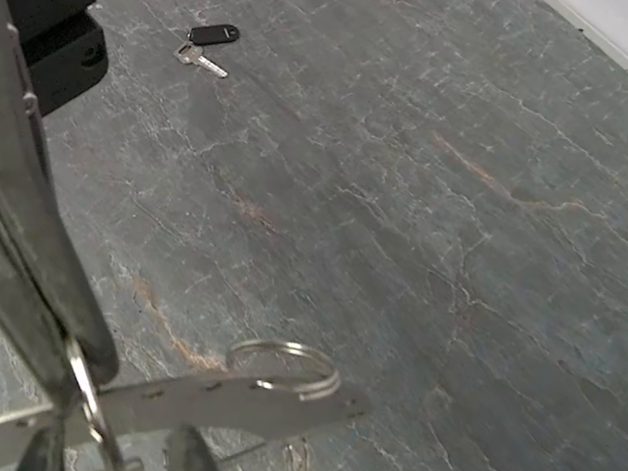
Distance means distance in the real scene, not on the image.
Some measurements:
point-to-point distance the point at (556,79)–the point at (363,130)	181 mm
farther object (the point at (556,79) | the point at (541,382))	the point at (556,79)
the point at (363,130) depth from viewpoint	541 mm
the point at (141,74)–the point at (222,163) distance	112 mm
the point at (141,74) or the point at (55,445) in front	the point at (55,445)
